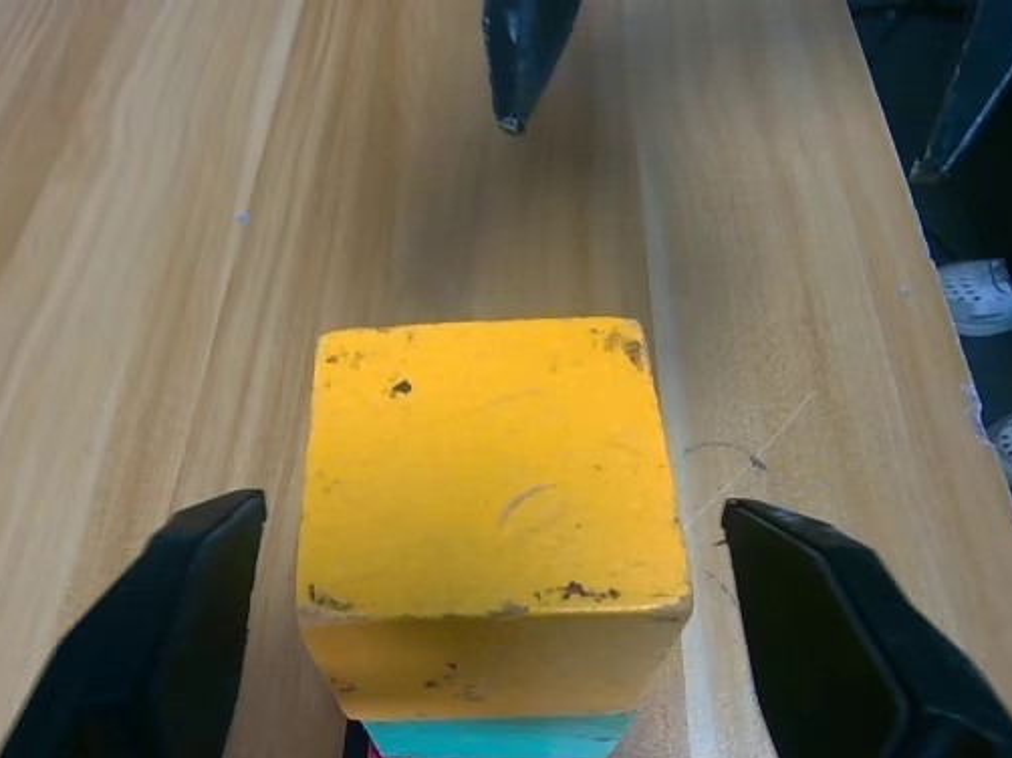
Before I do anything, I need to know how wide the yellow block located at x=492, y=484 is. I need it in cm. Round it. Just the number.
4
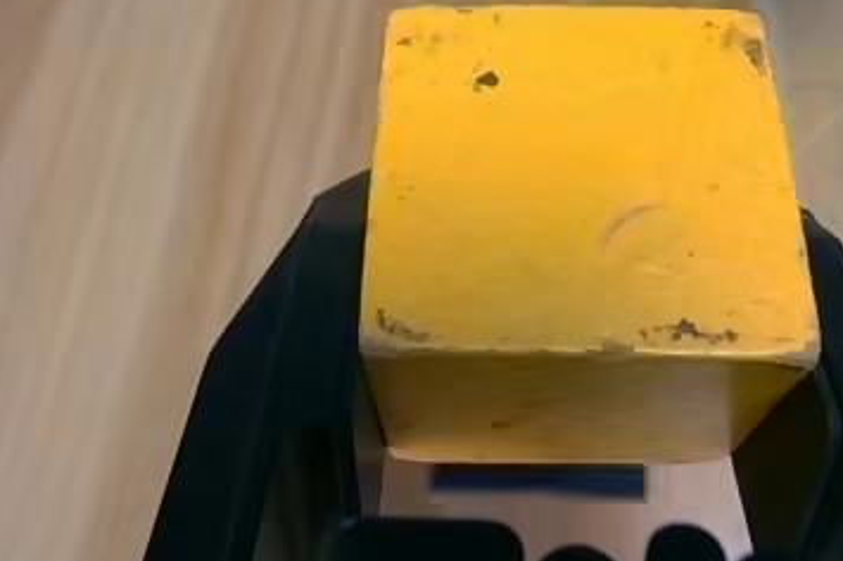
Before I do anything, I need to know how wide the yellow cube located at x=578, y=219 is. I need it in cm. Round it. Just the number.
4
